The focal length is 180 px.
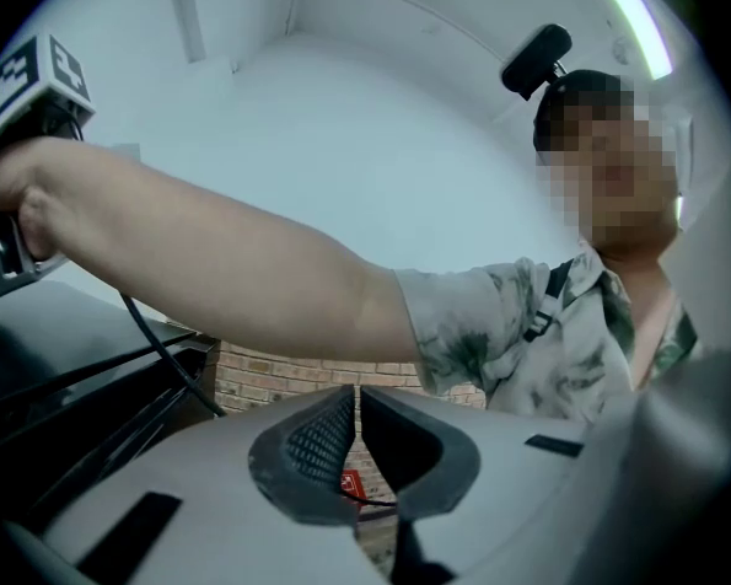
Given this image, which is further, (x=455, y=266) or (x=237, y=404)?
(x=455, y=266)

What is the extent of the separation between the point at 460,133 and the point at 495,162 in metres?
0.350

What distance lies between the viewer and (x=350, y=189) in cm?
65.0

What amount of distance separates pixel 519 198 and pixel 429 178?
0.930 meters

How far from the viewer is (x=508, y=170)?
1.090m

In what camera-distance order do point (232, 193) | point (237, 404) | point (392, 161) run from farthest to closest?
point (392, 161), point (237, 404), point (232, 193)

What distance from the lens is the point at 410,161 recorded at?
761 mm

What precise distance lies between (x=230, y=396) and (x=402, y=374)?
0.759 m

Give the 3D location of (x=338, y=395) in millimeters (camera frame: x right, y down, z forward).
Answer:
(-14, 55, 92)

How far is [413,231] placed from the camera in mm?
735

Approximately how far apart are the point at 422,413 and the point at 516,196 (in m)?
1.695

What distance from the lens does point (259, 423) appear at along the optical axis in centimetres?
5.9

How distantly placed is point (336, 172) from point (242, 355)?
797 millimetres

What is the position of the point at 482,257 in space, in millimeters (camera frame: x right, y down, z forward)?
(616, -184, 889)

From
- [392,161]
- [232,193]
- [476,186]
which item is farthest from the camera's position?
[476,186]

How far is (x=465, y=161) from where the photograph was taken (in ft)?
2.972

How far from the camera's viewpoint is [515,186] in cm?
110.4

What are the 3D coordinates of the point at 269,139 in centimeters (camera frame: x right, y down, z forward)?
(-36.6, -59.8, 54.8)

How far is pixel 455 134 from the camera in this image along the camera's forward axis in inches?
35.93

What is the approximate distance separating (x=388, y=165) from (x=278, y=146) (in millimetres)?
461

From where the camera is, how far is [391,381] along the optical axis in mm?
815

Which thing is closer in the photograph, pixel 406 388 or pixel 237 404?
pixel 237 404

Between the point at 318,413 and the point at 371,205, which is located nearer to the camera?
the point at 318,413
